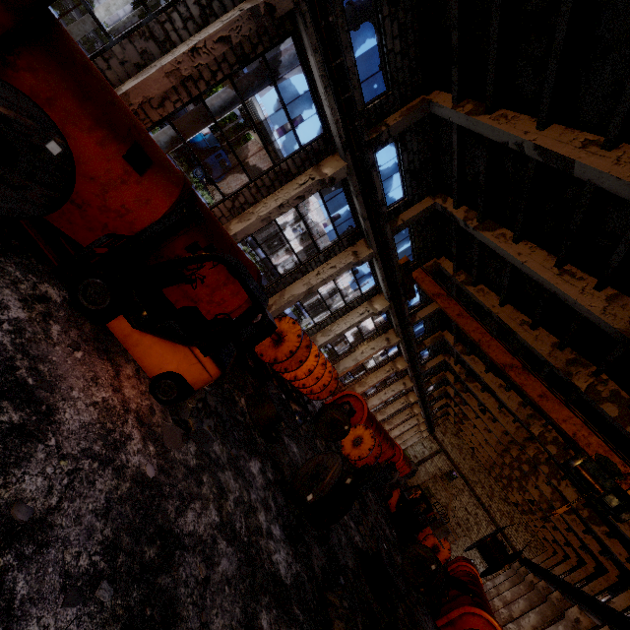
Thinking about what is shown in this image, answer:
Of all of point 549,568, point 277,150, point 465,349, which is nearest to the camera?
point 465,349

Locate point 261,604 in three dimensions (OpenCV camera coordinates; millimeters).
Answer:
(-808, 4368, 4746)

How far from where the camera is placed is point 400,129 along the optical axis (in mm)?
11109

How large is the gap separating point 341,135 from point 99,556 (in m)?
10.9

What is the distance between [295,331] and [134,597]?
876 cm

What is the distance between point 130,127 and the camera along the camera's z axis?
530 cm

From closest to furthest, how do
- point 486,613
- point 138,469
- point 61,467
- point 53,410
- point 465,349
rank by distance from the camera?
point 61,467 → point 53,410 → point 138,469 → point 486,613 → point 465,349

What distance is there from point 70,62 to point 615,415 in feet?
59.0

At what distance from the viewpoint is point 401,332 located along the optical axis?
20641 mm

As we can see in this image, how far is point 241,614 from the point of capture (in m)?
4.30

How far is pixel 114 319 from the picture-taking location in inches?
193

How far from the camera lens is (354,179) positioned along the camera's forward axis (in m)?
11.2

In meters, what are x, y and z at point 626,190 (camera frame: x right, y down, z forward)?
(6.79, -2.71, 6.86)

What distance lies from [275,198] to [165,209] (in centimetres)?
568

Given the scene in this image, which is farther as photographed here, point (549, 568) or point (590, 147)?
point (549, 568)

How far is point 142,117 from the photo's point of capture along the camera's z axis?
8.34 m

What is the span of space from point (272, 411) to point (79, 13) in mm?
34999

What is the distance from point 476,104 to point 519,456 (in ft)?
91.4

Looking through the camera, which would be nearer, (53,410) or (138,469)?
(53,410)

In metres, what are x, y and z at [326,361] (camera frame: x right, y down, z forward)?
(0.49, 2.01, 13.54)

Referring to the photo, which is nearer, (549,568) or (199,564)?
(199,564)

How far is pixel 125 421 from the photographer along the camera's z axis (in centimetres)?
433

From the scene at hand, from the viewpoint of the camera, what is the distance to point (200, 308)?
7832 mm
